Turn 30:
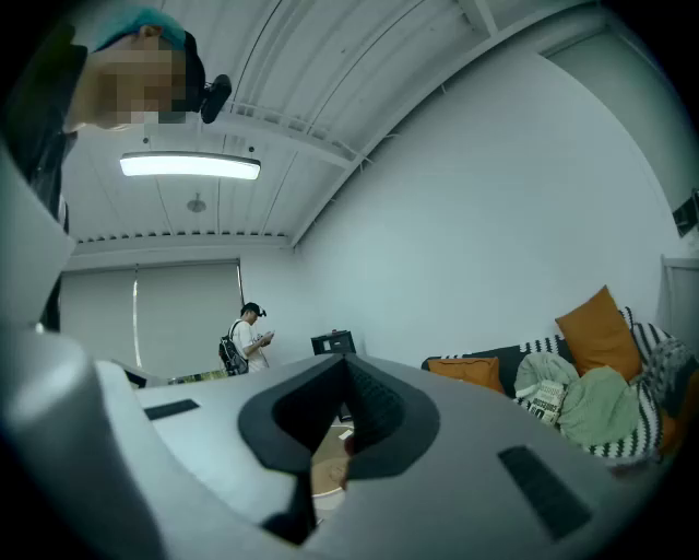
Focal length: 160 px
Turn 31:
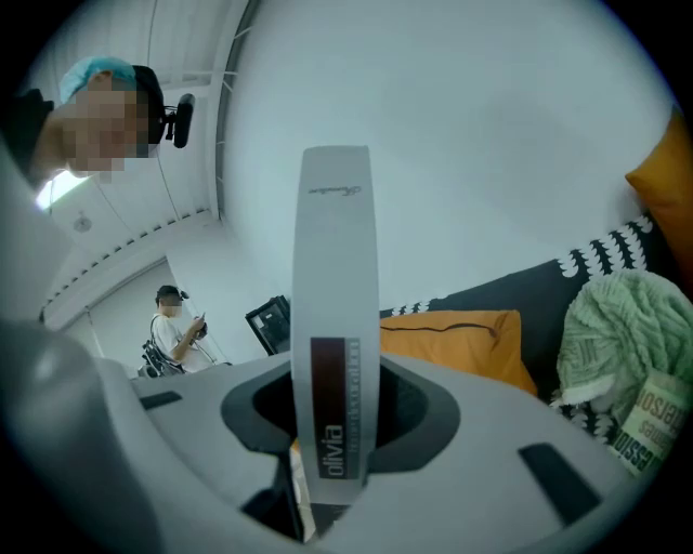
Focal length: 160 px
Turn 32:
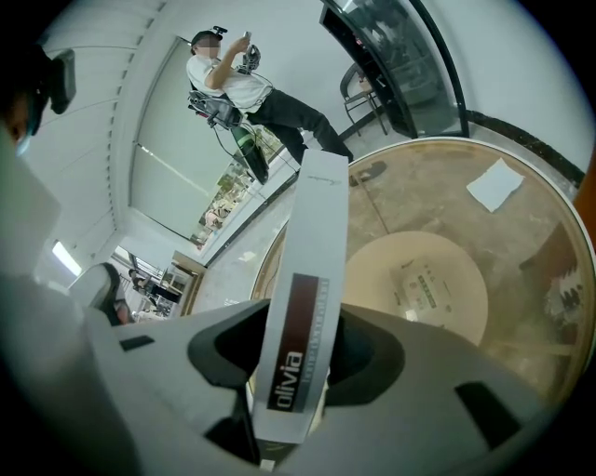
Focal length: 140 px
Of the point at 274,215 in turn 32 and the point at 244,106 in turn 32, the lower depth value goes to the point at 244,106 in turn 32.
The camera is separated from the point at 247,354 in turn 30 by 134.8 cm.
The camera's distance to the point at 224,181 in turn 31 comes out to 161.2 cm.
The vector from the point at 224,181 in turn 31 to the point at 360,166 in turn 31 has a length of 239.3 cm.
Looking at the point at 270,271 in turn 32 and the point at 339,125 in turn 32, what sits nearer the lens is the point at 270,271 in turn 32.
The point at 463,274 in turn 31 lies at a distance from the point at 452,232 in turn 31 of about 14.0 cm.
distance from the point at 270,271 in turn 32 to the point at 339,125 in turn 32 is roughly 172.1 cm
